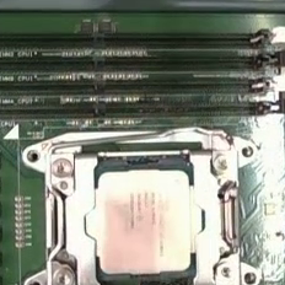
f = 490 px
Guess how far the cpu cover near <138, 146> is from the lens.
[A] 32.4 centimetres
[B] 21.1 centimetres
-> B
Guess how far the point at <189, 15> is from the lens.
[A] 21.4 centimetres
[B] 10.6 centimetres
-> A
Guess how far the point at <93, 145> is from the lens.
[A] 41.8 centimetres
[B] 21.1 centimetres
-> B
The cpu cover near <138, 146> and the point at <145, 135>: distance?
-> 0.6 centimetres
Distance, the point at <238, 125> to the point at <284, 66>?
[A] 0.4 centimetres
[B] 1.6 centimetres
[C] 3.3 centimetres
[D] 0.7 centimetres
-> C
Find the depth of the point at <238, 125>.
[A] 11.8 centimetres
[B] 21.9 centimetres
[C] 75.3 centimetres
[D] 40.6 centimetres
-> B
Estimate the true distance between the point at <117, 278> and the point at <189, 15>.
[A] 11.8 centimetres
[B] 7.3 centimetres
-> A
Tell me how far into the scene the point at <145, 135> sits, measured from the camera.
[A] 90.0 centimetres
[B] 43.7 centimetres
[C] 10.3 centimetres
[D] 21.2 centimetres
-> D
